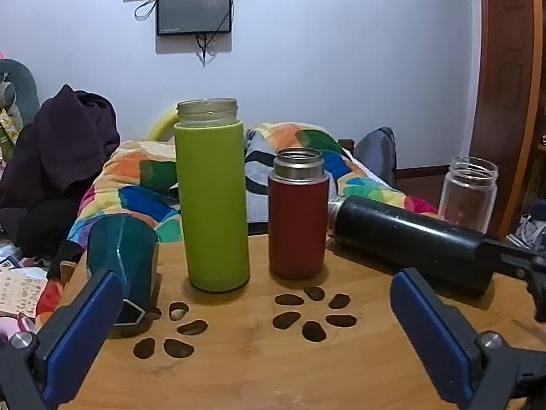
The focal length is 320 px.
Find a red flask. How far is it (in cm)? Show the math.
Position in the image: (299, 183)
Endpoints: (268, 213), (326, 213)
Size in the image = 326 − 268 = 58 px
True size ≈ 5.7 cm
Distance = focal length × true size / size in the image = 320 × 5.7 / 58 = 31.4 cm
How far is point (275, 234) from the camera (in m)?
0.316
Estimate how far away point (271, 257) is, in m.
0.329
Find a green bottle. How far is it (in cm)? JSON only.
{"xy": [209, 130], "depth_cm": 25.7}
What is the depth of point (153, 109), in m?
1.743
